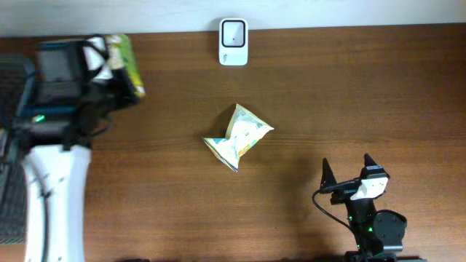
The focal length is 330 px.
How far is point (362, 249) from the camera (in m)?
0.683
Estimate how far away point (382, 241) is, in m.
0.588
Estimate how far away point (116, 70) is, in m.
0.565
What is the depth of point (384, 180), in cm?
72.7
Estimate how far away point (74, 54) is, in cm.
46.0
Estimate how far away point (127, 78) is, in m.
0.570
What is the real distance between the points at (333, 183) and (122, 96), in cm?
45.8
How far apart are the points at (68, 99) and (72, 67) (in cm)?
4.4
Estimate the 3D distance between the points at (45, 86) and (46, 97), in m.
0.016
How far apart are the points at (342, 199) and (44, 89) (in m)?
0.593
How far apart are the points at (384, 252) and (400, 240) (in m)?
0.036
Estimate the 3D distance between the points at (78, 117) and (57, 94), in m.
0.067
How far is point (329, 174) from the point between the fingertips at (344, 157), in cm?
7.7
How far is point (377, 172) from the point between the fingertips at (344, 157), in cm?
7.7
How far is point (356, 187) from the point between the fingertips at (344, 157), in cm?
9.1
